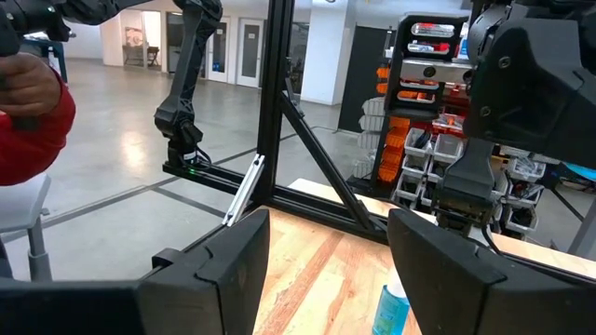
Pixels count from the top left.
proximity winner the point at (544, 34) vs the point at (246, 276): the point at (246, 276)
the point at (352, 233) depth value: 56cm
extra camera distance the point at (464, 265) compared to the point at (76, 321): 3cm
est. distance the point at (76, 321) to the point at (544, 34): 18cm
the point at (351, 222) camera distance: 56cm
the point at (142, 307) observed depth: 4cm
